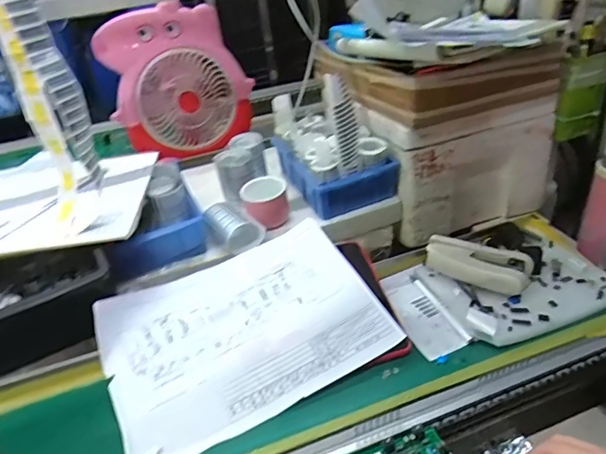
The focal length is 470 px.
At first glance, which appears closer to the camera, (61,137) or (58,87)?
(58,87)

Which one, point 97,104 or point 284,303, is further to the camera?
point 97,104

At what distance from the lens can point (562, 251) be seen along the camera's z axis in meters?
0.59

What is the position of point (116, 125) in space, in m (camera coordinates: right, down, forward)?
(-0.341, -0.185, 0.863)

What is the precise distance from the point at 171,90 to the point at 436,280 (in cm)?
61.3

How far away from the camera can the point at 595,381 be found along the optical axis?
1.700 feet

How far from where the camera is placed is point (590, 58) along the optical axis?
0.65 meters

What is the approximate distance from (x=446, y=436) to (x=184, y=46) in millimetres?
742

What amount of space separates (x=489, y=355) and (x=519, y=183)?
14.86 inches

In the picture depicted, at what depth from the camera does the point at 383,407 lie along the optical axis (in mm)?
445

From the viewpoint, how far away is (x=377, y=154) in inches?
25.40

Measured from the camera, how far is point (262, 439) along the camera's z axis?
17.72 inches

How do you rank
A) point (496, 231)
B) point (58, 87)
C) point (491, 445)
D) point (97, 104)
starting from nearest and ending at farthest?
1. point (58, 87)
2. point (491, 445)
3. point (496, 231)
4. point (97, 104)

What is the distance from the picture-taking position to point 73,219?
0.55 meters

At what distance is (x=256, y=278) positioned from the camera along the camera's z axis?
0.57m

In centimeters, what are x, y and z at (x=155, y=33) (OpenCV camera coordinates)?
(-25.6, -33.7, 82.1)

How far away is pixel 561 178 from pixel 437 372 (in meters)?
0.48

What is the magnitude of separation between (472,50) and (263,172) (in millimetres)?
374

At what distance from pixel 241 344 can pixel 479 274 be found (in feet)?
0.93

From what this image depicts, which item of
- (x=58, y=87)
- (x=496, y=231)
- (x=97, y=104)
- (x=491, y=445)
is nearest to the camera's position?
(x=58, y=87)

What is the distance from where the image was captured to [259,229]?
625 mm

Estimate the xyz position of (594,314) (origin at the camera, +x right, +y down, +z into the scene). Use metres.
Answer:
(0.320, 0.097, 0.520)
